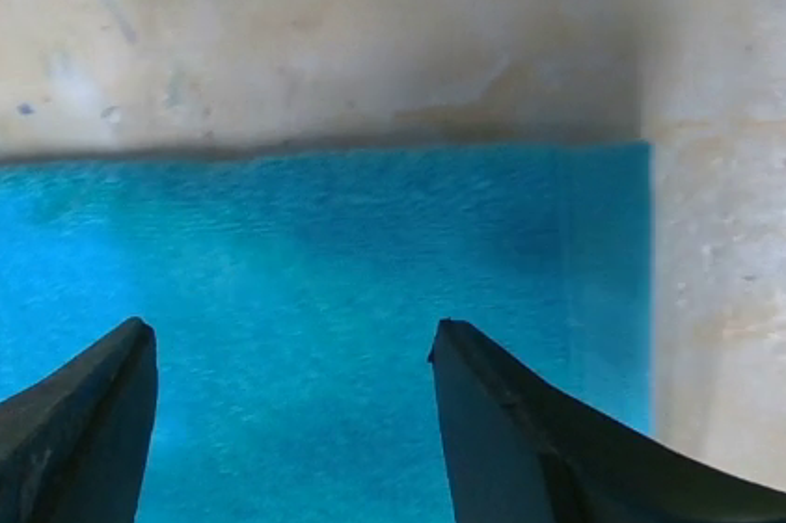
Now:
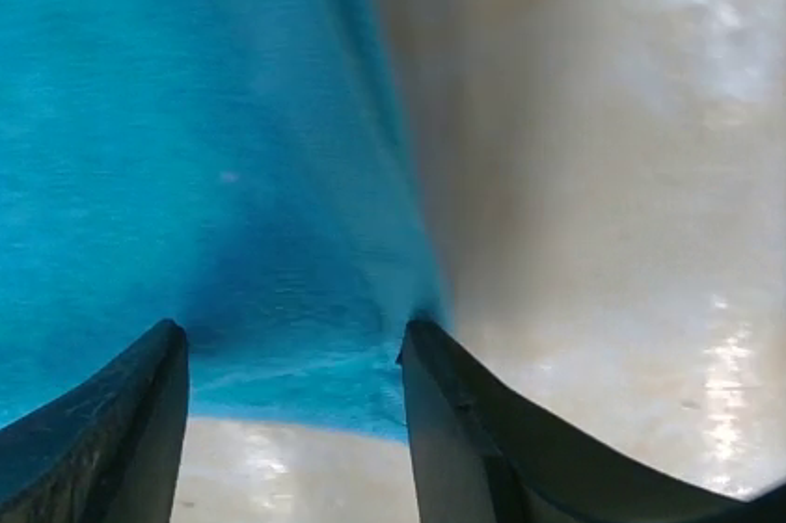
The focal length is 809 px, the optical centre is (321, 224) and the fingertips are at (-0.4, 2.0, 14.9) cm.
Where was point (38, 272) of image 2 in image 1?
[295, 444]
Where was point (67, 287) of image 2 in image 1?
[313, 463]
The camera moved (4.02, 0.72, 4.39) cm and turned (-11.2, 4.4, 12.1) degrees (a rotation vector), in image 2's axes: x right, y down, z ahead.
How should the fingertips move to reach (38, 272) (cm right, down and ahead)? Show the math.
In image 1: (295, 444)
Lens distortion: small
With the camera's turn undone = (295, 444) rotated by (11.2, -4.4, -12.1) degrees = (264, 289)
Shift in x = 264 - 38 = 226 px
Pixels from centre = 264 - 321 = -57 px
Depth = (focal length · move right - pixels from centre · move ahead) / shift = (809 · 4.02 - (-57) · 4.39) / 226 = (3252.18 - (-250.23)) / 226 = 3502.41 / 226 = 15.5 cm
Right of the camera = (x - centre x) · depth / focal length = (38 - 321) · 15.5 / 809 = -5.4 cm
Down from the camera = (y - centre y) · depth / focal length = (272 - 224) · 15.5 / 809 = 0.9 cm
Offset = (right, down, depth) - fingertips = (-5.4, 0.9, 15.5) - (-0.4, 2.0, 14.9) = (-5.0, -1.1, 0.6) cm
If I closed now, would that point be between the fingertips? no
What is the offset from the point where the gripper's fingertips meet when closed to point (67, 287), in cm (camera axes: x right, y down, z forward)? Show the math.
In image 1: (313, 463)
Lens distortion: small
With the camera's turn undone = (313, 463) rotated by (11.2, -4.4, -12.1) degrees = (285, 303)
Shift in x = 285 - 67 = 218 px
Pixels from centre = 285 - 321 = -36 px
Depth = (focal length · move right - pixels from centre · move ahead) / shift = (809 · 4.02 - (-36) · 4.39) / 218 = (3252.18 - (-158.04)) / 218 = 3410.22 / 218 = 15.6 cm
Right of the camera = (x - centre x) · depth / focal length = (67 - 321) · 15.6 / 809 = -4.9 cm
Down from the camera = (y - centre y) · depth / focal length = (287 - 224) · 15.6 / 809 = 1.2 cm
Offset = (right, down, depth) - fingertips = (-4.9, 1.2, 15.6) - (-0.4, 2.0, 14.9) = (-4.5, -0.8, 0.7) cm
If I closed now, would that point be between the fingertips? maybe
